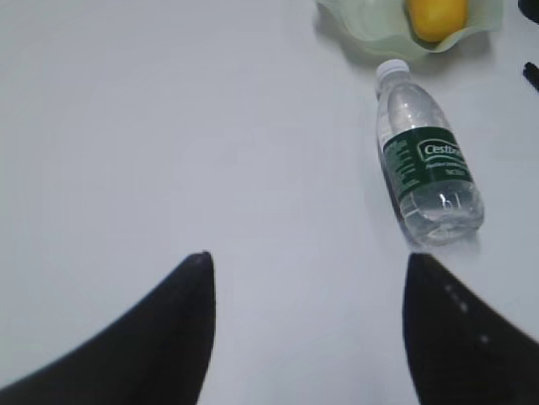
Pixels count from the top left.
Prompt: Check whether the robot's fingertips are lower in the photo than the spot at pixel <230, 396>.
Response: no

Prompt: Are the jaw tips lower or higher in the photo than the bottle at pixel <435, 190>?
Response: lower

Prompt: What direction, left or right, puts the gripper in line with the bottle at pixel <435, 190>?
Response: right

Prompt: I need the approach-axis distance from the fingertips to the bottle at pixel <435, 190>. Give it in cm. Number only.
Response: 22.5

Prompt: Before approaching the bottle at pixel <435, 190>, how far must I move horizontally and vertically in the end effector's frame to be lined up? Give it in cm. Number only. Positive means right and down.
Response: (9.6, 7.5)

